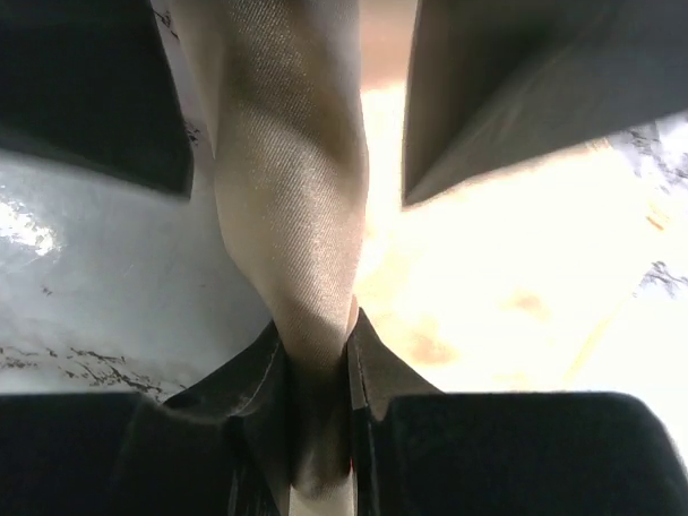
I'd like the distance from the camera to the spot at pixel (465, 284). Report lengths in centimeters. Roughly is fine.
18 cm

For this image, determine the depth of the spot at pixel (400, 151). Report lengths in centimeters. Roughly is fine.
15 cm

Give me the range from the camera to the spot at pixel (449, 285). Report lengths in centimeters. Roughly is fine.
17 cm

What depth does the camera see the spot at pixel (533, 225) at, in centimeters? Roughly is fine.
18 cm

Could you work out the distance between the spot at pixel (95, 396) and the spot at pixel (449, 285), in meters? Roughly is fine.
0.15 m

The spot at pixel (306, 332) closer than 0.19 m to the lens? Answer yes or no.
yes

